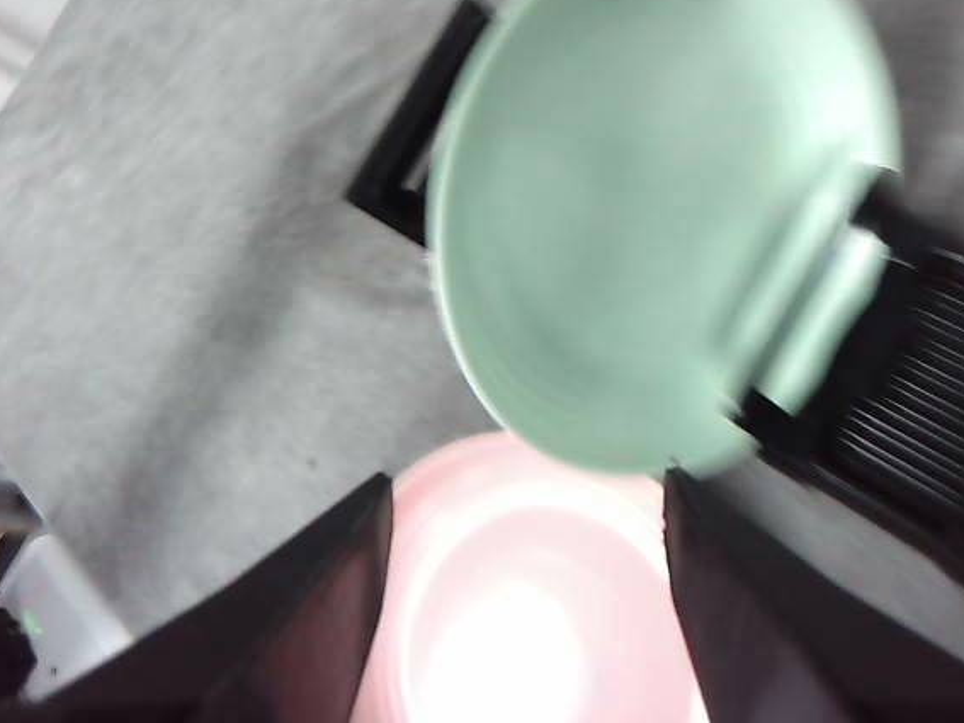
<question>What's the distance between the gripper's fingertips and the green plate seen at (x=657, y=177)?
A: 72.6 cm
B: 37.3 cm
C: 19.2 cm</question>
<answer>C</answer>
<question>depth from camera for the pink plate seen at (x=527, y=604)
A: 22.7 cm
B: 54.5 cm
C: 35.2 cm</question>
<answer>C</answer>
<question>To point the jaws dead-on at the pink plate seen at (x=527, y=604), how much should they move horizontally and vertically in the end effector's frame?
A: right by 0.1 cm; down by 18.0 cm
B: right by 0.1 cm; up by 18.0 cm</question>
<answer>A</answer>
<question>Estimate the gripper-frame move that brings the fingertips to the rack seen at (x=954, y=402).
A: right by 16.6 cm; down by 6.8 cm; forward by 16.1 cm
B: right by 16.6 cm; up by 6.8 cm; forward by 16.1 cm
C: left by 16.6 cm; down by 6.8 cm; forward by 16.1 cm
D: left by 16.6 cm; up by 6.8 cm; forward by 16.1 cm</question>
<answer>A</answer>
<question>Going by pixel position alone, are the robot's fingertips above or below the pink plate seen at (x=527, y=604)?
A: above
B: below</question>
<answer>A</answer>
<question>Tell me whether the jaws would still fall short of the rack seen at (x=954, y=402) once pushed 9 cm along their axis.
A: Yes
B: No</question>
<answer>A</answer>
